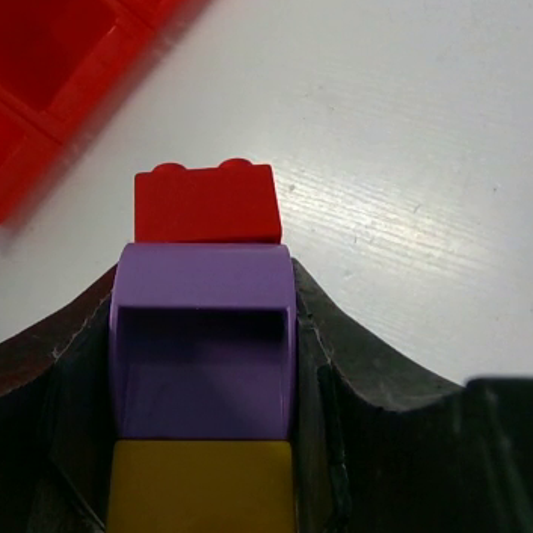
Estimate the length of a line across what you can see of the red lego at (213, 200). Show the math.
Actual span ≈ 3.2 cm
Opposite edges: (135, 200), (277, 200)
Span in the image = 277 - 135 = 142 px
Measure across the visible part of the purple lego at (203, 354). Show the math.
Actual span ≈ 3.5 cm
Opposite edges: (203, 245), (203, 438)
Span in the image = 438 - 245 = 193 px
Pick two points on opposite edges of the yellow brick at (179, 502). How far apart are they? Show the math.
Actual span ≈ 3.0 cm
Opposite edges: (110, 502), (293, 502)
Span in the image = 293 - 110 = 183 px
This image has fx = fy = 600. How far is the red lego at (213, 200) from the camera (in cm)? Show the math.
Distance = focal length * actual span / span in the image = 600 * 3.2 / 142 = 13.5 cm
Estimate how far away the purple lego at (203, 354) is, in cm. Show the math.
Distance = focal length * actual span / span in the image = 600 * 3.5 / 193 = 10.9 cm
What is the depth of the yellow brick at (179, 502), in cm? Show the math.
Distance = focal length * actual span / span in the image = 600 * 3.0 / 183 = 9.8 cm
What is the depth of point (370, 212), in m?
0.371
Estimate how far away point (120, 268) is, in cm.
11.2
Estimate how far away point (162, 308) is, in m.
0.107
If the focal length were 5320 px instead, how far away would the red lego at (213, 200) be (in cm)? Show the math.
Distance = focal length * actual span / span in the image = 5320 * 3.2 / 142 = 119.9 cm
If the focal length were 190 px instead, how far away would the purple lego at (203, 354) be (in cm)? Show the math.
Distance = focal length * actual span / span in the image = 190 * 3.5 / 193 = 3.4 cm
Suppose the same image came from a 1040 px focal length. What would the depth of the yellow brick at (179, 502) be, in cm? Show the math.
Distance = focal length * actual span / span in the image = 1040 * 3.0 / 183 = 17.0 cm
